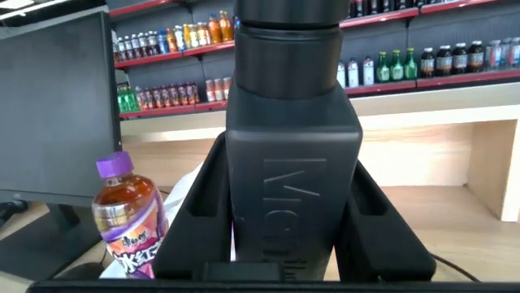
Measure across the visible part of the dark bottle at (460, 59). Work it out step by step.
True size ≈ 16.3 cm
Edge pixels: (460, 43), (460, 73)
Size in the image = 73 − 43 = 30 px
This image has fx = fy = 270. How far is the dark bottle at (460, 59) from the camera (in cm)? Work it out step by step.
Distance from the camera = focal length × true size / size in the image = 270 × 16.3 / 30 = 146.7 cm
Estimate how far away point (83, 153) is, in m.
0.365
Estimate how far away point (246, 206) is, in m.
0.080
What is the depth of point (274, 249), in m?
0.092
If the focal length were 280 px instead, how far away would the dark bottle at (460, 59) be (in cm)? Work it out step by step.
Distance from the camera = focal length × true size / size in the image = 280 × 16.3 / 30 = 152.1 cm
